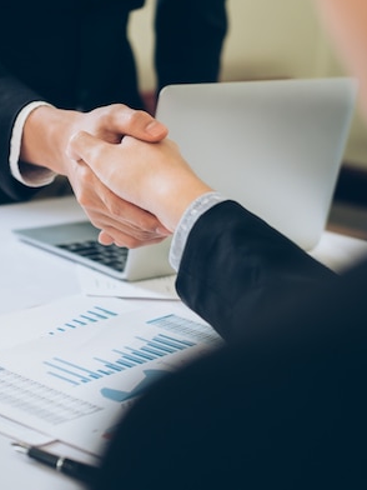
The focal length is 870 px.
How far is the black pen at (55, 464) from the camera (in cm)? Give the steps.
Opposite edges: (12, 445), (95, 473)
Actual size across the line of sight ≈ 7.2 cm
Size in pixels = sqrt((95 - 12)^2 + (473 - 445)^2) = 88 px
Depth = focal length * actual size / size in pixels = 870 * 7.2 / 88 = 71.2 cm
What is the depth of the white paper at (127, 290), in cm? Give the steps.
Opposite edges: (76, 277), (179, 300)
Actual size across the line of sight ≈ 14.5 cm
Size in pixels = sqrt((179 - 76)^2 + (300 - 277)^2) = 106 px
Depth = focal length * actual size / size in pixels = 870 * 14.5 / 106 = 119.0 cm
